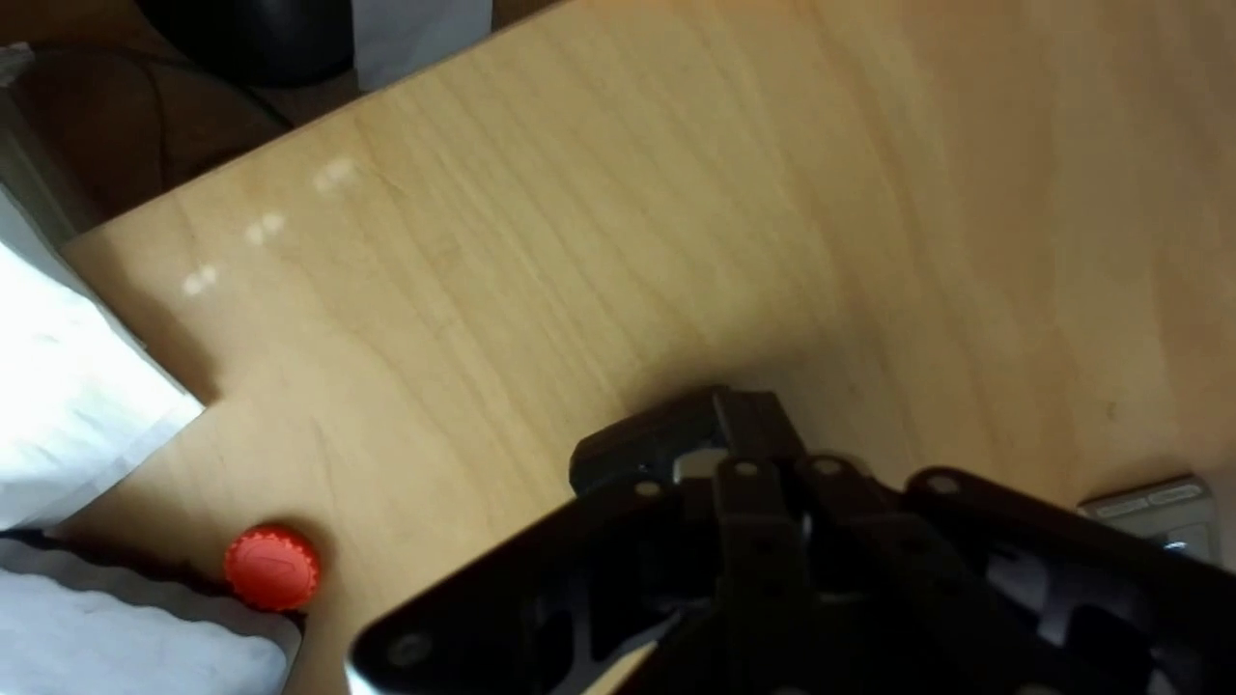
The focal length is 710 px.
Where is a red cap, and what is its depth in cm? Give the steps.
Position in the image: (272, 568)
Opposite edges: (223, 568), (321, 568)
Size in the image = 321 - 223 = 98 px
Physical size ≈ 3.4 cm
Distance = focal length · physical size / size in the image = 710 · 3.4 / 98 = 24.6 cm
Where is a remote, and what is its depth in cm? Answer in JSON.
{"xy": [632, 444], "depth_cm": 20.0}
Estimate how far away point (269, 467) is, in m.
0.23
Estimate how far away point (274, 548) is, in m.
0.24
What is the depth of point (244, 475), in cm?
23.7
